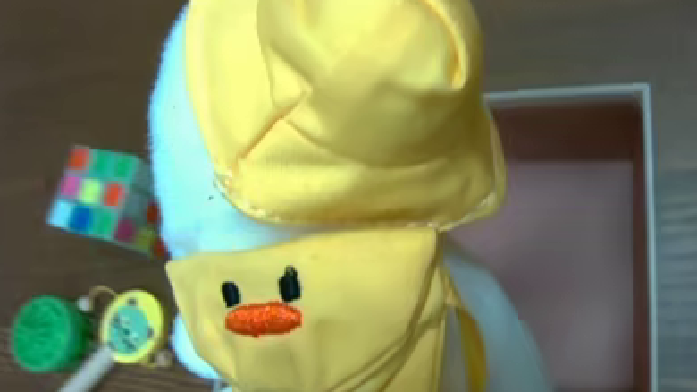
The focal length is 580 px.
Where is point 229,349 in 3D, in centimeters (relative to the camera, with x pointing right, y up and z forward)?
(-1.5, -2.0, 7.6)

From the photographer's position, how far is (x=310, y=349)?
0.236 ft

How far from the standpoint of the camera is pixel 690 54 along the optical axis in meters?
0.322

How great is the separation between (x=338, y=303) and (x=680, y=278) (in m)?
0.284

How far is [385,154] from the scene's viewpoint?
71mm

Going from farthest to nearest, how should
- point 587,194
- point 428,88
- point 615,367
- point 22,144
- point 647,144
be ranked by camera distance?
1. point 22,144
2. point 587,194
3. point 615,367
4. point 647,144
5. point 428,88

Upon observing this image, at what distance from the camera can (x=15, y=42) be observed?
1.842ft

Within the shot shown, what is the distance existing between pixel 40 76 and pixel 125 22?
0.310ft

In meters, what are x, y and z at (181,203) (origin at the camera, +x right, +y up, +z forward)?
(-0.023, -0.001, 0.082)

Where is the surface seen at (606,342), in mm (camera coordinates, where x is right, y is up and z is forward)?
(139, -78, 295)

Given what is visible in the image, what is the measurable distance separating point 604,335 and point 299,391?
270 millimetres

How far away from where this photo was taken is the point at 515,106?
0.879ft

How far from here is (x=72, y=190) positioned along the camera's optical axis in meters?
0.400

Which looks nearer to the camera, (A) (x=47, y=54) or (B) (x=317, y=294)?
(B) (x=317, y=294)

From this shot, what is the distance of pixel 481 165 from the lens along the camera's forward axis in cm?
7.8

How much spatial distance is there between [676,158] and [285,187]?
0.996 feet

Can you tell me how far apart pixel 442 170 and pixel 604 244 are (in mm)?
271

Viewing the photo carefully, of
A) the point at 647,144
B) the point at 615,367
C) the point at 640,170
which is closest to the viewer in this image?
the point at 647,144

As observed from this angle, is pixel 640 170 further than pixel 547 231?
No

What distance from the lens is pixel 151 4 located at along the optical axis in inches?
19.94

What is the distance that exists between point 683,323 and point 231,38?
0.295 m

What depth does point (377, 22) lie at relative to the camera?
66mm
